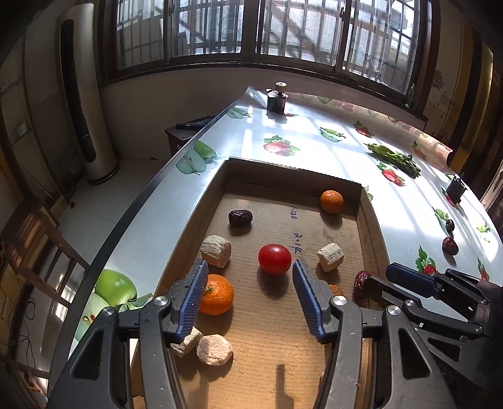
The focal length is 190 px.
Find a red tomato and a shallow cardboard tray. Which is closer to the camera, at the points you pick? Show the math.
Red tomato: pixel (274, 260), depth ~ 16.9 cm
Shallow cardboard tray: pixel (292, 178), depth ~ 26.2 cm
Compare the depths: 16.9 < 26.2
Answer: red tomato
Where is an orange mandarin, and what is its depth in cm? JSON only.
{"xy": [217, 294], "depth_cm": 14.1}
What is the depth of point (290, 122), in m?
0.49
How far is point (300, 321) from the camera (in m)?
0.15
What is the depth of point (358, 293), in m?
0.16
